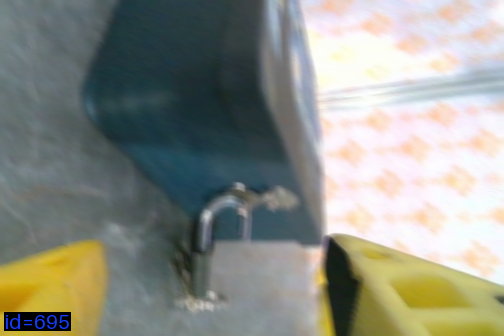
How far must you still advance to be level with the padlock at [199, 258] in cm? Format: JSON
{"answer_cm": 7.1}

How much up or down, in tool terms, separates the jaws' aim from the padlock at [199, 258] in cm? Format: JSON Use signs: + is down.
{"down_cm": 7.5}

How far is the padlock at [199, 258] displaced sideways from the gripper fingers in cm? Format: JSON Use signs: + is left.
{"left_cm": 1.0}

